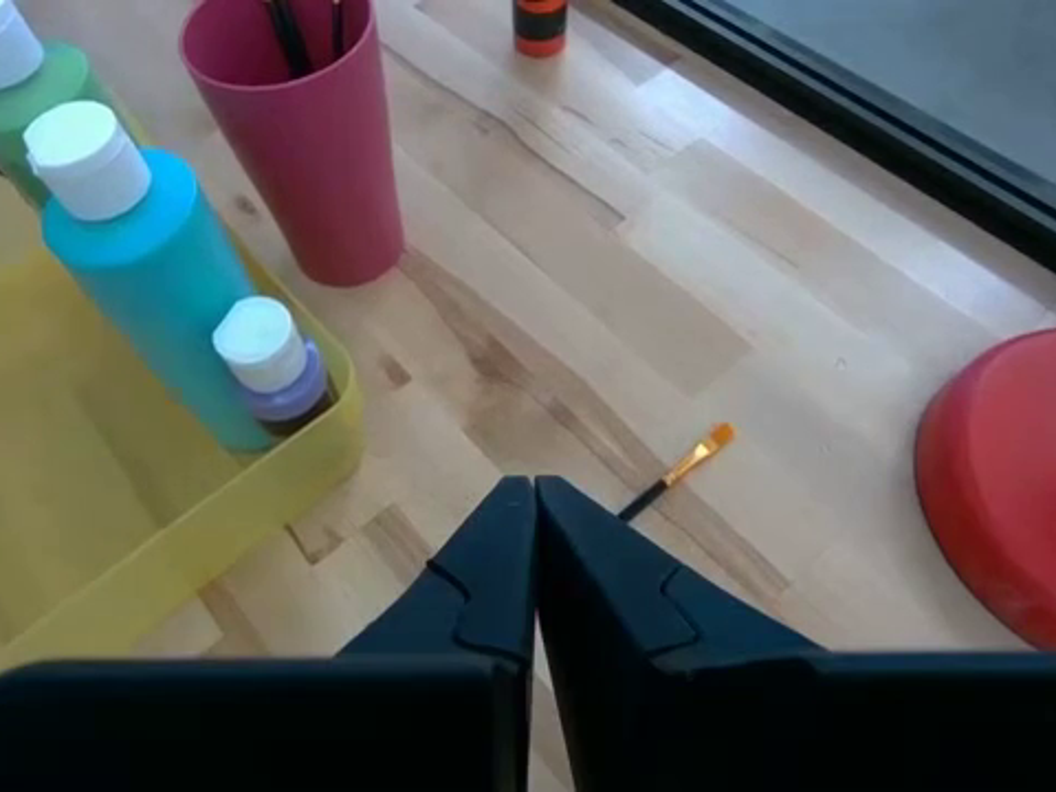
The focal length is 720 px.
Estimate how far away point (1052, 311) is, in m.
0.333
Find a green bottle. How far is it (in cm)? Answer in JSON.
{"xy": [29, 75], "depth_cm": 24.6}
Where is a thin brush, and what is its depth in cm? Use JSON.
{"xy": [718, 438], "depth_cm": 31.4}
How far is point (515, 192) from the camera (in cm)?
39.4
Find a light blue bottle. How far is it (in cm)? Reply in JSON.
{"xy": [133, 229], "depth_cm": 21.0}
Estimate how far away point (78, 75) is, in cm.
25.5
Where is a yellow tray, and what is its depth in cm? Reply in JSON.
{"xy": [34, 502], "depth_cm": 32.4}
